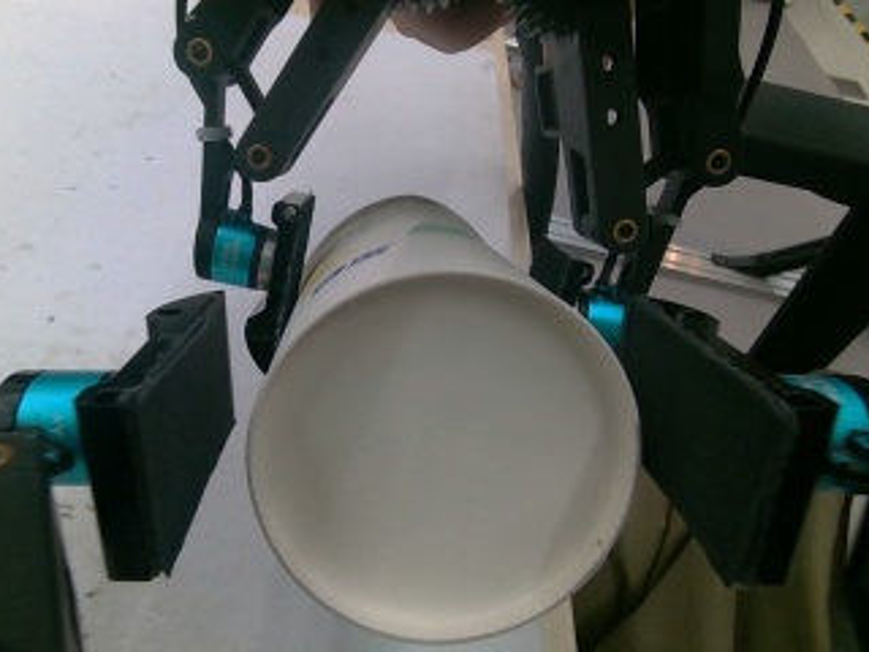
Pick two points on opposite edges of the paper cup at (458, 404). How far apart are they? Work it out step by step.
True span ~ 4.8 cm
Edges: (307, 591), (549, 294)
Apparent span = sqrt((549 - 307)**2 + (591 - 294)**2) = 383 px
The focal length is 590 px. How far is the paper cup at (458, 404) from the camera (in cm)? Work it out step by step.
Depth = focal length * true span / apparent span = 590 * 4.8 / 383 = 7.4 cm
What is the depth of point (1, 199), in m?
0.276
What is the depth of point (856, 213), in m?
0.338
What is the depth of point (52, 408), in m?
0.076
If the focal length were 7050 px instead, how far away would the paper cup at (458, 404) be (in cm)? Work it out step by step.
Depth = focal length * true span / apparent span = 7050 * 4.8 / 383 = 88.4 cm
